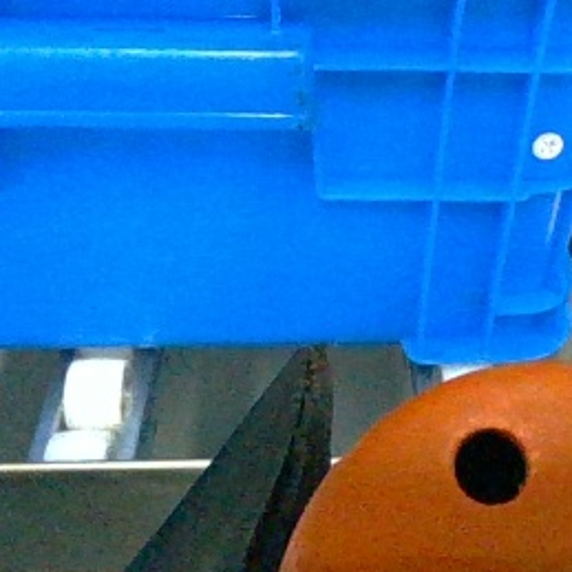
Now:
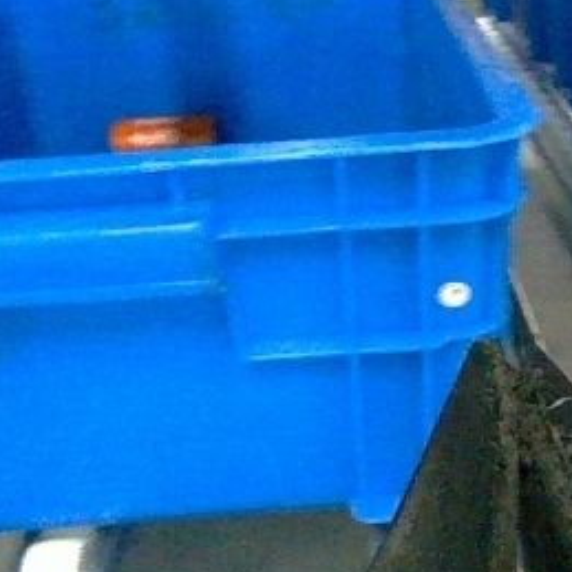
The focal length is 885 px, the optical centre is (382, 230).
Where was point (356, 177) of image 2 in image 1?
[472, 15]
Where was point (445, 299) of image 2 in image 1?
[539, 150]
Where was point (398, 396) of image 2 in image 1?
[472, 246]
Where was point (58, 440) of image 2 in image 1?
[111, 265]
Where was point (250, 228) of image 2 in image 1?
[349, 60]
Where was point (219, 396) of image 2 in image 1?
[287, 233]
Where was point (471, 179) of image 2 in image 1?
out of view
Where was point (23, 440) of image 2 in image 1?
[73, 263]
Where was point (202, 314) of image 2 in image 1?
[281, 148]
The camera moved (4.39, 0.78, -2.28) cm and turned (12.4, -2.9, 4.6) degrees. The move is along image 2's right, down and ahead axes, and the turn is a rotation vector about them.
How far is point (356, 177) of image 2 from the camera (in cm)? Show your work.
Same point in image 1: (472, 15)
Lens distortion: small
With the camera's turn undone = (472, 15) rotated by (-12.4, 2.9, -4.6) degrees = (505, 202)
Parallax in x = 505 - 356 = 149 px
Pixels from centre = 505 - 382 = 123 px
Depth = (focal length · move right - pixels from centre · move ahead) / parallax = (885 · 4.39 - 123 · (-2.28)) / 149 = (3885.15 - (-280.44)) / 149 = 4165.59 / 149 = 28.0 cm
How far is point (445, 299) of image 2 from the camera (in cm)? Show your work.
Same point in image 1: (539, 150)
Lens distortion: small
With the camera's turn undone = (539, 150) rotated by (-12.4, 2.9, -4.6) degrees = (587, 328)
Parallax in x = 587 - 445 = 142 px
Pixels from centre = 587 - 382 = 205 px
Depth = (focal length · move right - pixels from centre · move ahead) / parallax = (885 · 4.39 - 205 · (-2.28)) / 142 = (3885.15 - (-467.4)) / 142 = 4352.55 / 142 = 30.7 cm
